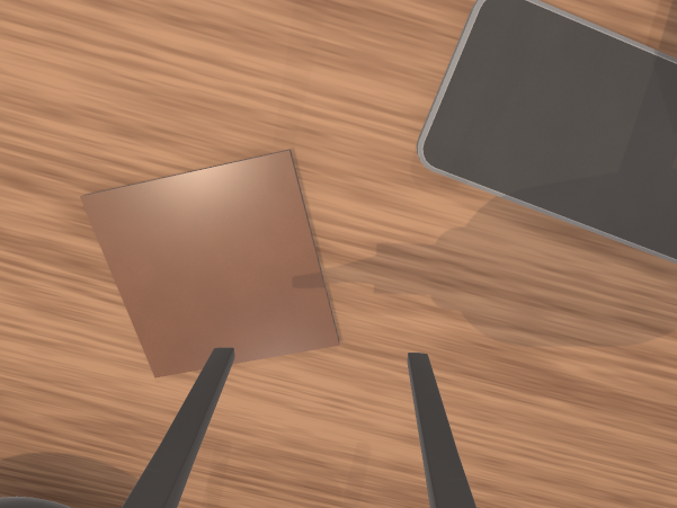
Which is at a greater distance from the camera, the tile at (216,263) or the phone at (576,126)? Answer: tile
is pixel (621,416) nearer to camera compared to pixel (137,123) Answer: No.
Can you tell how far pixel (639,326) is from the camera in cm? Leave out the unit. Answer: 22.4
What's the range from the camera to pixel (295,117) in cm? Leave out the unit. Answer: 19.9
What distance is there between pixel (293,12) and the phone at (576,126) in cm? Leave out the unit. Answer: 11.8
